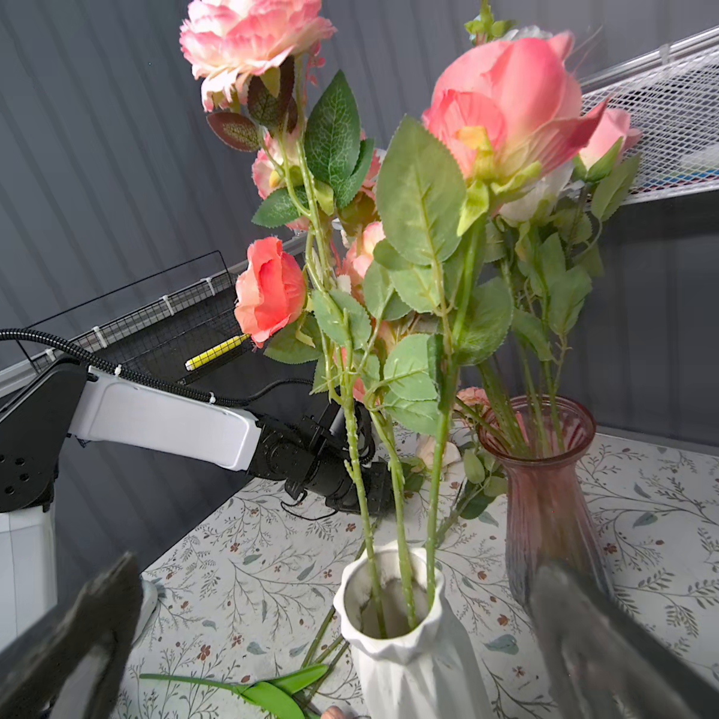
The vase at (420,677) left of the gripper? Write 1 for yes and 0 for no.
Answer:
0
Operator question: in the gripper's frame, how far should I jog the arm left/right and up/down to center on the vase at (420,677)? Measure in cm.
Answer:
4.9 centimeters to the right, 17.4 centimeters down
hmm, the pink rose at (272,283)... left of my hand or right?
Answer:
left
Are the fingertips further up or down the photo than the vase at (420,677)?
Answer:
up
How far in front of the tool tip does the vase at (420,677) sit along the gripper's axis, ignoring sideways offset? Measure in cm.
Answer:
6.5 centimeters
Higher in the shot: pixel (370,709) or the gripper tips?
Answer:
the gripper tips
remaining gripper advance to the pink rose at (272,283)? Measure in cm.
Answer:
22.4 centimeters
